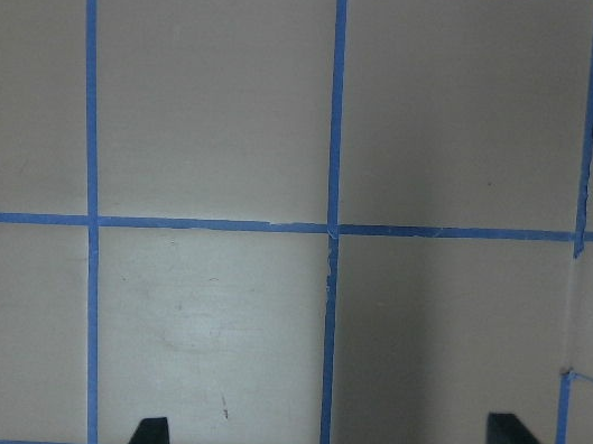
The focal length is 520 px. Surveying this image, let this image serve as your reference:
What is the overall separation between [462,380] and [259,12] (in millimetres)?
415

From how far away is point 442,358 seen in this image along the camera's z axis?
0.525 metres

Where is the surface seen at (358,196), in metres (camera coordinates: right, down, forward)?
(0.061, -0.025, 0.514)

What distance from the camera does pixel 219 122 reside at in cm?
50.9

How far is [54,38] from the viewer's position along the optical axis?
0.504 m

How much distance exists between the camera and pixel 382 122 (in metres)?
0.510

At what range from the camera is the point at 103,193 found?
1.685 feet

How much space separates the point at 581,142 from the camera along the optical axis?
1.679ft

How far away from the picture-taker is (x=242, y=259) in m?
0.518

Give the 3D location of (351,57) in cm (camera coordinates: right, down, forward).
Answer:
(5.2, -15.7, 50.6)

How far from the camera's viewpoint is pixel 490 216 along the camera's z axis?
20.32 inches

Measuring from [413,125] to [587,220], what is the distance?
7.72 inches

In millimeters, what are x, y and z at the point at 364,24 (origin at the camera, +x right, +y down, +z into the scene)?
(65, -188, 504)

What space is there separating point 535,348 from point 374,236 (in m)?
0.198

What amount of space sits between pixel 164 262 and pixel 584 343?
43.0cm

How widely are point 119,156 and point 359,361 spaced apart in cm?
31.6

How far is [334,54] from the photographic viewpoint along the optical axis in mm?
505

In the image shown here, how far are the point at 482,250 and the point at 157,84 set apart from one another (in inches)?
14.09
